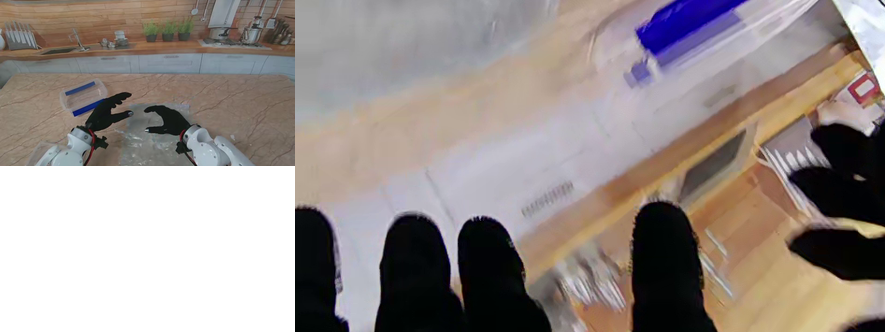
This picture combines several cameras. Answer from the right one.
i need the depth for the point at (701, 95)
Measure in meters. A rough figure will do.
approx. 0.82 meters
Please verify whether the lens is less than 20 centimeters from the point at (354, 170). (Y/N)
N
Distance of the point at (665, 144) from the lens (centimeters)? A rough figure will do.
approx. 74 centimeters
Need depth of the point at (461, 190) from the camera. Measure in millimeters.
approx. 551 millimeters
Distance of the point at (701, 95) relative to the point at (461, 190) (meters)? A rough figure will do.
approx. 0.44 meters
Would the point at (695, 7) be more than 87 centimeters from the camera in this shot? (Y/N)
N
